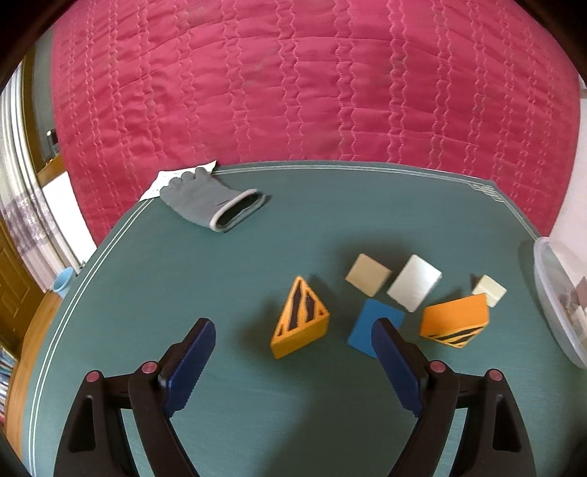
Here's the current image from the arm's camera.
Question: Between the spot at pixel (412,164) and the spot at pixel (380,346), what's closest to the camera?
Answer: The spot at pixel (380,346).

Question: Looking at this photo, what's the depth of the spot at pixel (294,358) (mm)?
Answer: Roughly 150 millimetres.

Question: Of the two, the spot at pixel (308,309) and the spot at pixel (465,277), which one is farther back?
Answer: The spot at pixel (465,277).

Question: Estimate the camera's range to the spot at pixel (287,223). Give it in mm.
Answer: Roughly 265 millimetres.

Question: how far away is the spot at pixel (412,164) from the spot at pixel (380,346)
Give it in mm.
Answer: Roughly 437 millimetres.

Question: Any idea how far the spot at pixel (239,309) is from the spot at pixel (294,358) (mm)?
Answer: Roughly 64 millimetres.

